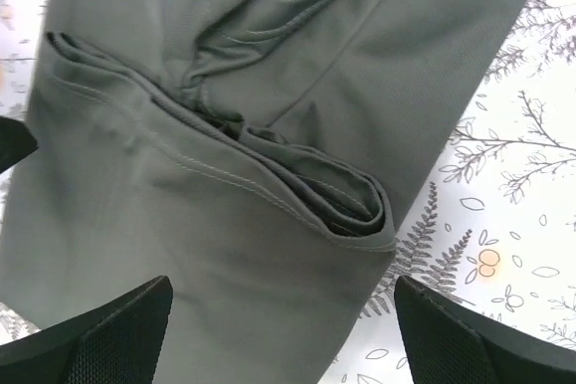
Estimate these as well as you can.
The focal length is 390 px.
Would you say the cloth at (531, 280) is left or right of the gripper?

right

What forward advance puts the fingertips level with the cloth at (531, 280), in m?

0.02

